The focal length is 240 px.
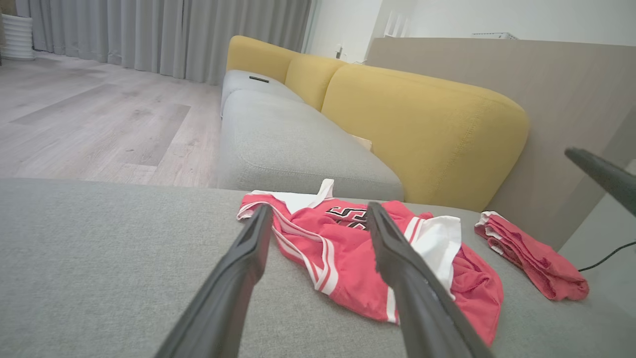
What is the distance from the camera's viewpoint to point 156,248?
25.0 centimetres

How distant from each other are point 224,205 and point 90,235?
0.155m

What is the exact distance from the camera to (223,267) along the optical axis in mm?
75

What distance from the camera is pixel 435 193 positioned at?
0.778 metres

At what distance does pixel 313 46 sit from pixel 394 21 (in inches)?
55.95

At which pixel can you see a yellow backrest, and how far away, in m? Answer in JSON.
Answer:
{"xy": [427, 129], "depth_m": 0.802}

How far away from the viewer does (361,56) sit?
72.19 inches

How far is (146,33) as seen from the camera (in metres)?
2.765

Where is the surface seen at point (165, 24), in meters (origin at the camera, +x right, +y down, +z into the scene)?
(-1.794, -1.961, 2.773)

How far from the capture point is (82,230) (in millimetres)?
247

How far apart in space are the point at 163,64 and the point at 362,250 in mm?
3722

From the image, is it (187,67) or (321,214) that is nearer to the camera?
(321,214)

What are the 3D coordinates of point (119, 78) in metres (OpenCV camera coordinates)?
(-1.947, -1.096, 2.312)

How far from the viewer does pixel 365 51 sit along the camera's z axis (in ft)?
5.861

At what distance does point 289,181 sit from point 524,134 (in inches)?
29.54

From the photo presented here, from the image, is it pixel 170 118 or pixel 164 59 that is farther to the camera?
pixel 164 59

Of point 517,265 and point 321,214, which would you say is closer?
point 321,214

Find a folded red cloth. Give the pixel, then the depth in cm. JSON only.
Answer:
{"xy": [531, 255], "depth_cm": 39.5}

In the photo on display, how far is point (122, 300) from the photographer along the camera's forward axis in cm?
19.4
